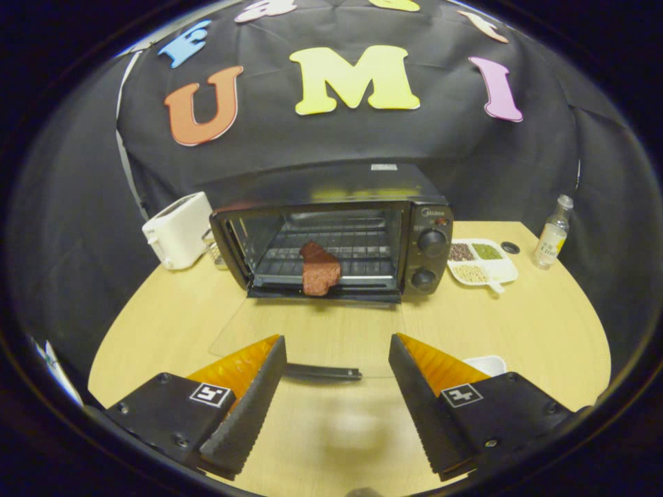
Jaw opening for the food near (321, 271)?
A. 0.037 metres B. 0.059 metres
B
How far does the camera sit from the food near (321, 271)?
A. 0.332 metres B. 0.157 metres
A
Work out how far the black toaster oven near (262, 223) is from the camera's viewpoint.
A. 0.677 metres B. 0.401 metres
B
